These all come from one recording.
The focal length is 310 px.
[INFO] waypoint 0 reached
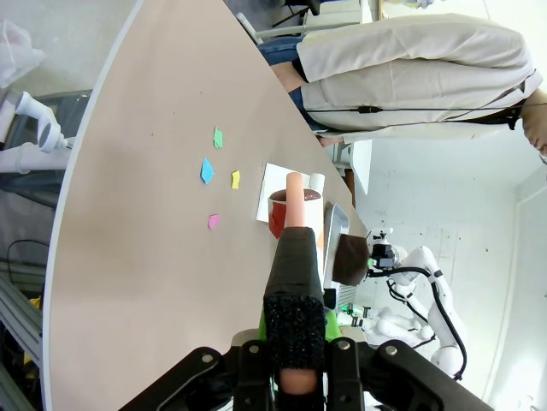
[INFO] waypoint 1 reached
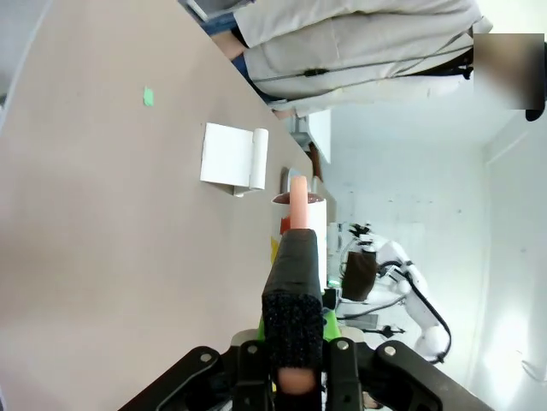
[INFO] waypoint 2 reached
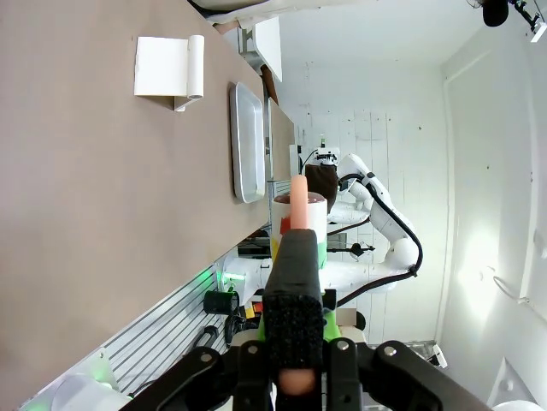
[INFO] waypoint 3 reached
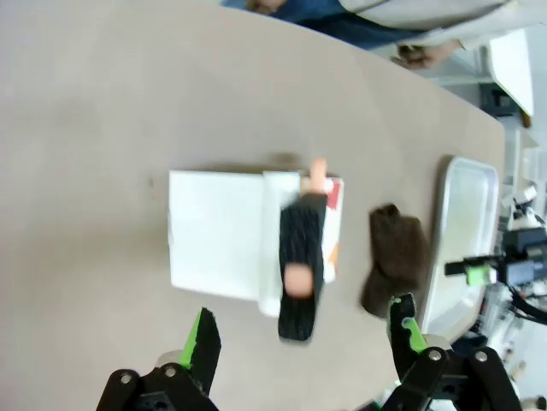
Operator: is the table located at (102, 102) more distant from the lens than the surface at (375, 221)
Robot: No.
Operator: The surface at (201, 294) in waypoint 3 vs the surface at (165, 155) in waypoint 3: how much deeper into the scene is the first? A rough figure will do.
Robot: About 0.04 m.
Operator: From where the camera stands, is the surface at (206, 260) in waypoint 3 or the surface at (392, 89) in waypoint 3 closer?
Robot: The surface at (206, 260) in waypoint 3.
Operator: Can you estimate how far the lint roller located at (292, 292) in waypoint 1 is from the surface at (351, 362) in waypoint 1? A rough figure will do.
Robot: About 0.03 m.
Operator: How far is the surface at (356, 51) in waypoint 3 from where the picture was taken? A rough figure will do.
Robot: About 0.34 m.
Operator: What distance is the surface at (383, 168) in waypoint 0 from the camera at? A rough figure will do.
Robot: About 3.85 m.
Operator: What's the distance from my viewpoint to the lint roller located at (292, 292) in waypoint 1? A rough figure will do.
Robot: About 0.10 m.
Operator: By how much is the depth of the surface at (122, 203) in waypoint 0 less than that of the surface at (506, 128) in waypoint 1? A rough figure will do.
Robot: 2.28 m.
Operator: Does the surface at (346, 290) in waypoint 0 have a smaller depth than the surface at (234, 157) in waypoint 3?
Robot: No.
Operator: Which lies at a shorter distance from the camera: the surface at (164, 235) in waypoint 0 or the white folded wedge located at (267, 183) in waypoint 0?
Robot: The surface at (164, 235) in waypoint 0.
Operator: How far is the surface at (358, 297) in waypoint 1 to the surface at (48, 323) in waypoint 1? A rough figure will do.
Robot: About 0.90 m.
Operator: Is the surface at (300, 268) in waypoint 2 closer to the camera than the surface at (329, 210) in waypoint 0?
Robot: Yes.
